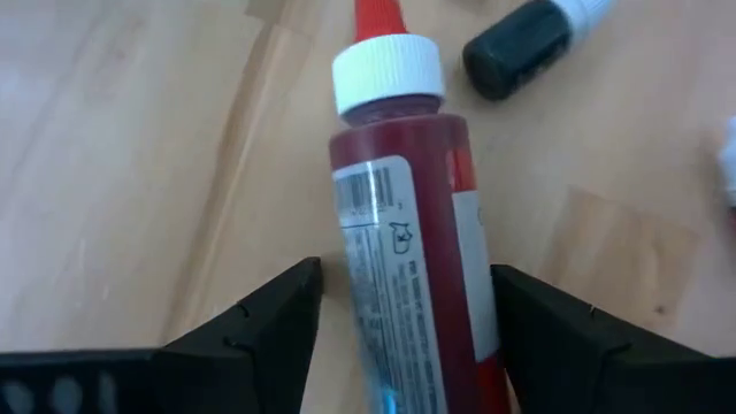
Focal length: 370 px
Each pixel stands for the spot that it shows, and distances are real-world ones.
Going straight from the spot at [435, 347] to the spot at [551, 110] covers eight centimetres.
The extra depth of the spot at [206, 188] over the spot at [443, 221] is three centimetres.
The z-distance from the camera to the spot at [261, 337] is six centimetres.
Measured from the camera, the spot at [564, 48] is ten centimetres away.
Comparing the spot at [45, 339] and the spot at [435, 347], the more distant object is the spot at [45, 339].
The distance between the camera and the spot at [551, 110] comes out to eleven centimetres.
